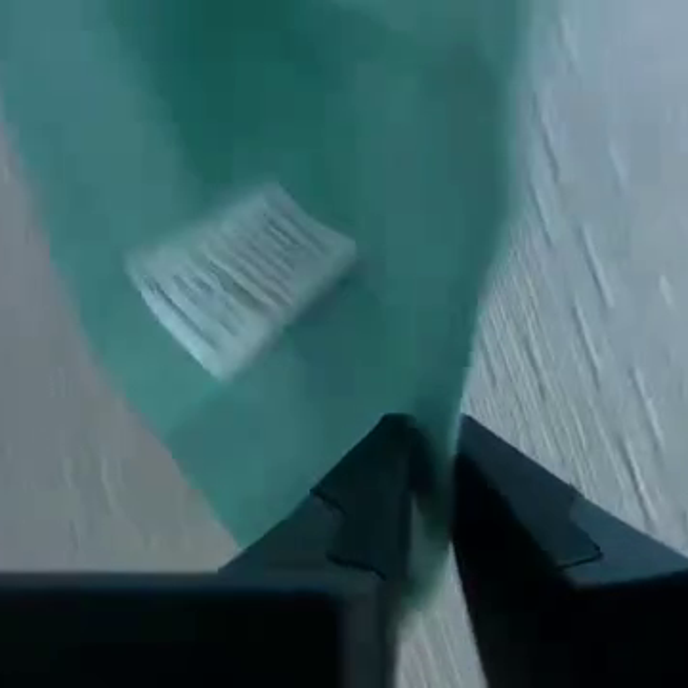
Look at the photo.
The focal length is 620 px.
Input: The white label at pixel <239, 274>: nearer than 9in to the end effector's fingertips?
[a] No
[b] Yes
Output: b
